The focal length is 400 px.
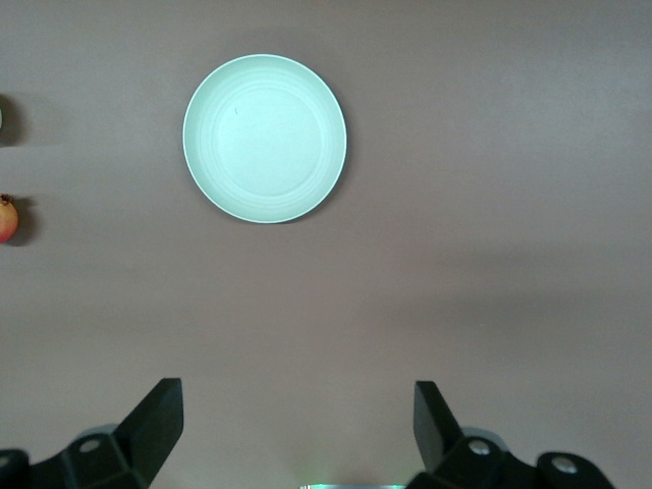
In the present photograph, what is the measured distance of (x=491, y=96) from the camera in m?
0.548

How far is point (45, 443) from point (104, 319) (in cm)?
26.3

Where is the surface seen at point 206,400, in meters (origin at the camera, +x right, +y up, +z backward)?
(-0.203, -0.257, -0.652)

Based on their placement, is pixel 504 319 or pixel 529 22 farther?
pixel 504 319

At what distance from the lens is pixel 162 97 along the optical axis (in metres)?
0.557

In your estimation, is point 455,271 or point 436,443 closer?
point 436,443

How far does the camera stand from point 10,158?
578mm

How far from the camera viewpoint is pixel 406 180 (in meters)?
0.574

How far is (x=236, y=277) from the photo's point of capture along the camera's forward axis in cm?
60.9

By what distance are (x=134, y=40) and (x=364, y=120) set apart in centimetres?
33.8

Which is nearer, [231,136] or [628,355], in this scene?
[231,136]

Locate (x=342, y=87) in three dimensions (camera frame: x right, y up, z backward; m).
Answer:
(0.020, 0.222, -0.550)

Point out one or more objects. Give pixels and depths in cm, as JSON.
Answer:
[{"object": "pomegranate", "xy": [6, 219], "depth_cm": 55.8}, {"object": "green plate", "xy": [265, 138], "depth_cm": 56.1}]

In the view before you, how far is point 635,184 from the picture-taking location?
0.568m

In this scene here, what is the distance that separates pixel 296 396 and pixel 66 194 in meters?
0.476

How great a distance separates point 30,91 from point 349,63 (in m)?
0.458

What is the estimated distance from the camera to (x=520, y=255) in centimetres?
59.2

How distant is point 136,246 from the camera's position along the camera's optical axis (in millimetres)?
602
